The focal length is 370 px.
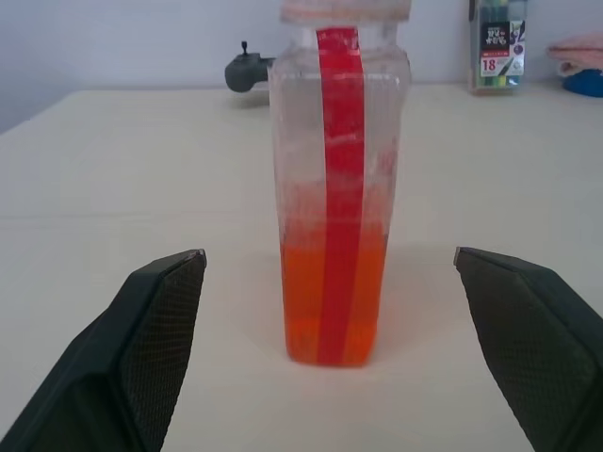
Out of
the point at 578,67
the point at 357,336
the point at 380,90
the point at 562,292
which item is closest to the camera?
the point at 562,292

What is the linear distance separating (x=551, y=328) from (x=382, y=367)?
0.118 m

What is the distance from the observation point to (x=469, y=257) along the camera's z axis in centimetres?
9.4

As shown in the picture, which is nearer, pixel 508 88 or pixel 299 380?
pixel 299 380

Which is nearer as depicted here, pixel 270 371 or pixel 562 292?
pixel 562 292

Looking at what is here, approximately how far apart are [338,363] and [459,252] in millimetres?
95

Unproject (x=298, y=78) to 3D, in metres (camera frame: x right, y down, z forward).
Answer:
(-0.001, -0.049, 0.121)

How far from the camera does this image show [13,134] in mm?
440

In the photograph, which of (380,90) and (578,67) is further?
(578,67)

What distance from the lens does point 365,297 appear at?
156 mm

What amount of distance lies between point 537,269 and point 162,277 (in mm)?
77

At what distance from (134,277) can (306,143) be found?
7.6cm

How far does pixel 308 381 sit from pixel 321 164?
0.098 meters

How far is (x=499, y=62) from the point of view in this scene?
0.530 meters

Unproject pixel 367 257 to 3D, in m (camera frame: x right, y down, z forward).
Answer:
(0.026, 0.012, 0.148)

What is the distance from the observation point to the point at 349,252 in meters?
0.146

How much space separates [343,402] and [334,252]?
6.6cm

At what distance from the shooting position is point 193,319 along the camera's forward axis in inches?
3.61

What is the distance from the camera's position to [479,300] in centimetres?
9.0

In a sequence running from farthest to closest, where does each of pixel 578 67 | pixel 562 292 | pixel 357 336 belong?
pixel 578 67, pixel 357 336, pixel 562 292

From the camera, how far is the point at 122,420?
0.060 meters

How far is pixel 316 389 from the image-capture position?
164 mm

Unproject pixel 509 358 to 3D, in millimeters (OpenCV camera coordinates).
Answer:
(43, 27, 77)
